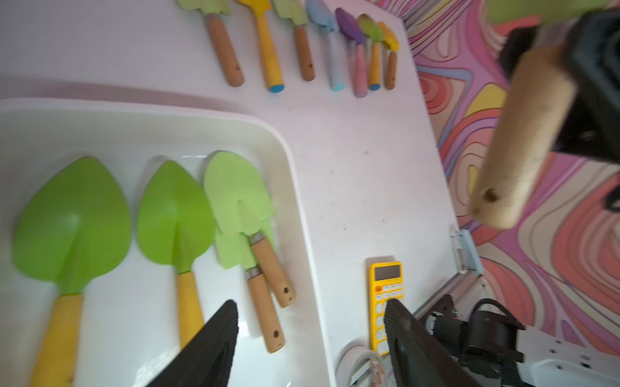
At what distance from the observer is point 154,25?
0.261 m

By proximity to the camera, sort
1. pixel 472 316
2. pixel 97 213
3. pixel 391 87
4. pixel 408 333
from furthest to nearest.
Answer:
1. pixel 391 87
2. pixel 472 316
3. pixel 97 213
4. pixel 408 333

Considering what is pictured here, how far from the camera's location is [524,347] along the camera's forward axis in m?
0.322

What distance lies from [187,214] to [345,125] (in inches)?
12.03

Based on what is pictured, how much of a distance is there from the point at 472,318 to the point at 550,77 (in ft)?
1.363

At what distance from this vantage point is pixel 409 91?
0.583m

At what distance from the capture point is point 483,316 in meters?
0.364

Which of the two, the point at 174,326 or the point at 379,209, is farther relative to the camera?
the point at 379,209

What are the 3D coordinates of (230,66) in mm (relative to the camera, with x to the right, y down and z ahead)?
(-108, -156, 291)

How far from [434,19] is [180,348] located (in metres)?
0.892

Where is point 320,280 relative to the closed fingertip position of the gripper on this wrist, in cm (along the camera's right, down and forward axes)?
(1.4, 7.7, 23.1)

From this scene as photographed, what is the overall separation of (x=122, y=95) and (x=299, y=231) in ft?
0.773

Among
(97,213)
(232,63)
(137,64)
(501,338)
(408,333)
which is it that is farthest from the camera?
(501,338)

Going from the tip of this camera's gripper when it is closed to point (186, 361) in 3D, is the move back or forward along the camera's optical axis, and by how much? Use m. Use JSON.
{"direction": "back", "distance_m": 0.033}

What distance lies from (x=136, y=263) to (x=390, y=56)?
2.015 ft

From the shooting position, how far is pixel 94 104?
16.3cm

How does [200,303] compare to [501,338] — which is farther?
[501,338]

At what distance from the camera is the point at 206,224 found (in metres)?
0.243

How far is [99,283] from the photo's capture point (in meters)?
0.194

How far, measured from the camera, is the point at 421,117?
0.594 m

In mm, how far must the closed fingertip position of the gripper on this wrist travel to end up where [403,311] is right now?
38

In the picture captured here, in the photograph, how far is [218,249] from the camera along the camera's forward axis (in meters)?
0.246

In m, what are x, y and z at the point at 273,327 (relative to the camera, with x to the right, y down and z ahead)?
(-0.041, 0.144, 0.241)

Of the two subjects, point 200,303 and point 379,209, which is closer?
point 200,303

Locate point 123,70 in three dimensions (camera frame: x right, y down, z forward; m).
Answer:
(-0.205, -0.123, 0.235)

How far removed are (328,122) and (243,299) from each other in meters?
0.297

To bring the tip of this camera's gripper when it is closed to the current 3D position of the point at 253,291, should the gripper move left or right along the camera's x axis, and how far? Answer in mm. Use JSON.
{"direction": "left", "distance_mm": 67}
